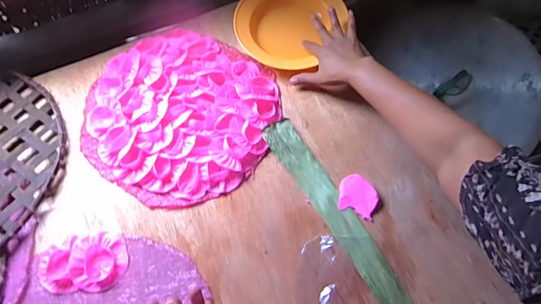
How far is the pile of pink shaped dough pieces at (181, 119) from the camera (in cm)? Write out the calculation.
Edges: (84, 115), (283, 115)
Physical size: about 35.0 cm
Size in the image = 283 - 84 = 199 px
Focal length: about 360 px
Distance from the camera = focal length * physical size / size in the image = 360 * 35.0 / 199 = 63.3 cm
